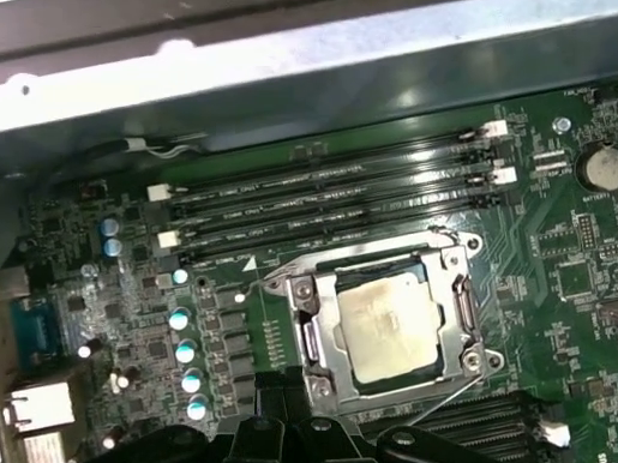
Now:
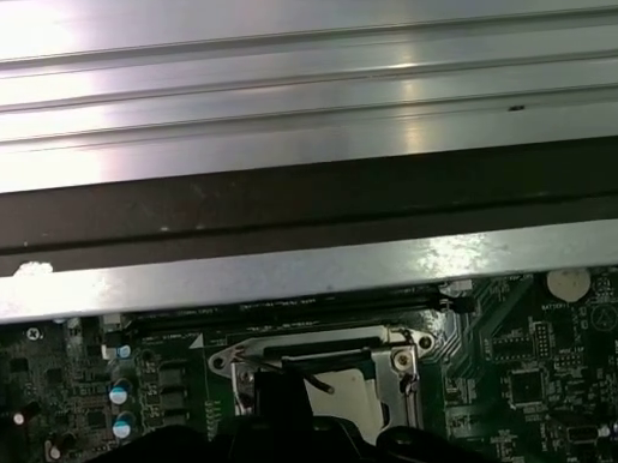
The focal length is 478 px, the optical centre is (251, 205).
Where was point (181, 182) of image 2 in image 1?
moved
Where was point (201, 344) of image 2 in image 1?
[254, 266]
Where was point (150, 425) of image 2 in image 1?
[211, 350]
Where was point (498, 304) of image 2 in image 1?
[540, 200]
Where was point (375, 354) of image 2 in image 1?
[425, 257]
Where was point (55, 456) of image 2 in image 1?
[124, 385]
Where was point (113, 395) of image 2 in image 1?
[173, 321]
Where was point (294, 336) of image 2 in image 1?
[345, 249]
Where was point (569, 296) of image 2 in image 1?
[609, 184]
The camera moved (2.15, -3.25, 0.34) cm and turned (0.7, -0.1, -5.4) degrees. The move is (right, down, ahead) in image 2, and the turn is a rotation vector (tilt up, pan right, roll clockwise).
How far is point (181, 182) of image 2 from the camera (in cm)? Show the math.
Same point in image 1: it moved, so can't triangulate
Depth by eye ≈ 6.5 cm
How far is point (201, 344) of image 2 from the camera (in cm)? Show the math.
Same point in image 1: (254, 266)
Lens distortion: small
Without the rotation = (254, 266) rotated by (-0.7, 0.1, 5.4) degrees = (249, 272)
Shift in y = 272 - 344 = -72 px
Pixels from centre = 272 - 205 = 67 px
Depth = (focal length * move down - pixels from centre * move ahead) / shift = (478 * (-3.25) - 67 * 0.34) / (-72) = (-1553.5 - 22.78) / (-72) = -1576.28 / (-72) = 21.9 cm
